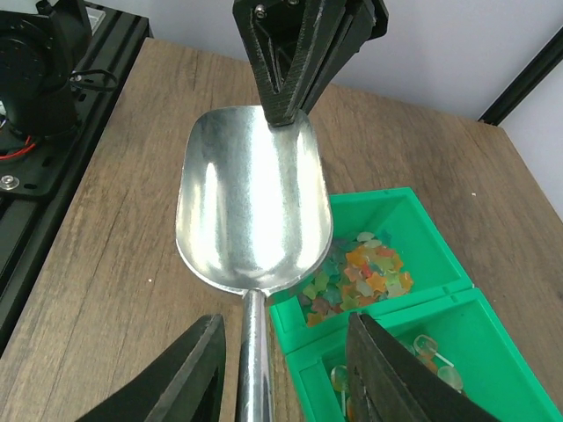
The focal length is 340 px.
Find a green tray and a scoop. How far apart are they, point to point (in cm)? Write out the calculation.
Green tray: pixel (471, 338), depth ≈ 31.2 cm
Scoop: pixel (255, 160), depth ≈ 16.7 cm
Gap across the image ≈ 23.5 cm
Depth gap = 31.2 - 16.7 = 14.5 cm
Total distance = √(gap across the image² + depth gap²) = √(23.5² + 14.5²) = 27.6 cm
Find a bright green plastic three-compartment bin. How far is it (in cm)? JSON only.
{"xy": [442, 308], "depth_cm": 28.8}
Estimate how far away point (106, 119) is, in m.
0.428
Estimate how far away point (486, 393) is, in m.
0.304
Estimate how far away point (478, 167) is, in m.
0.591
